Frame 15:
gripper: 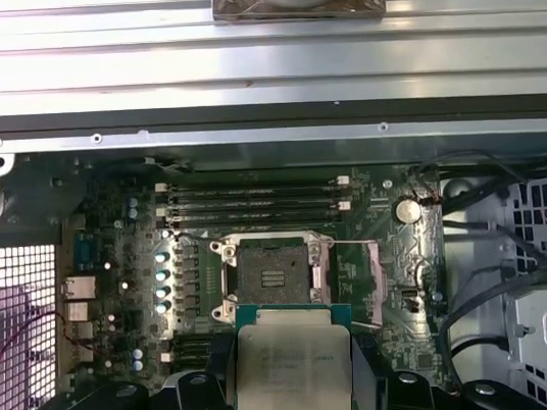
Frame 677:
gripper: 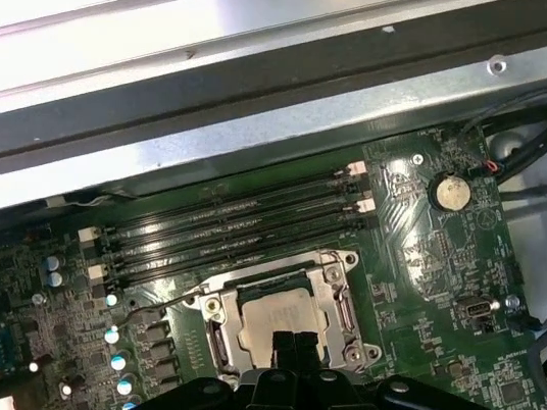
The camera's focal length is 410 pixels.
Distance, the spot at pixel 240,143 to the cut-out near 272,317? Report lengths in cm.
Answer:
15.9 centimetres.
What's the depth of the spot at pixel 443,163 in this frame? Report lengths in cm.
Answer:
23.7 centimetres.
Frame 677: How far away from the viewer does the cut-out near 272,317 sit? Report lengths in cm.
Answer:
22.4 centimetres.
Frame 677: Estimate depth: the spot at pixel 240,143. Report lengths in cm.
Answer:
8.3 centimetres.
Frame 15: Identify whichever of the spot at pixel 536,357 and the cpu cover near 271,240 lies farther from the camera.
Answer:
The cpu cover near 271,240.
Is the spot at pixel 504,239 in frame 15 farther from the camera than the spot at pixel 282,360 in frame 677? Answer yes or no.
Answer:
Yes.
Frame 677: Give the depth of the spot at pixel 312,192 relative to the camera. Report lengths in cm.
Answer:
23.1 centimetres.
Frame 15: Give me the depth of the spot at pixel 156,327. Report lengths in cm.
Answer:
33.4 centimetres.
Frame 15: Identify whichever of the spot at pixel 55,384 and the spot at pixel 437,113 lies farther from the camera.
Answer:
The spot at pixel 55,384.
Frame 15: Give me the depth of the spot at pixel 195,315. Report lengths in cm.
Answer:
33.0 centimetres.
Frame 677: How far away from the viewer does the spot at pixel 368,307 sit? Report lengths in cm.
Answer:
23.5 centimetres.
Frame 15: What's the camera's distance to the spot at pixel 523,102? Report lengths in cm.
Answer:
19.2 centimetres.
